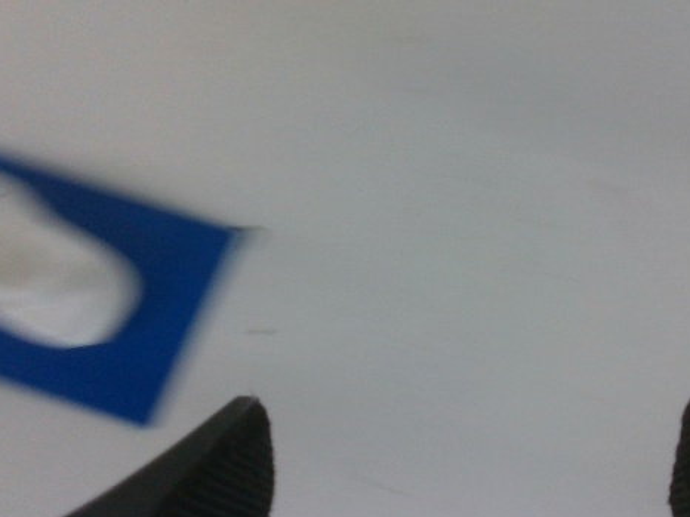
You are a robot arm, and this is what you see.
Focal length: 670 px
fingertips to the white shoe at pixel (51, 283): 28.6 centimetres
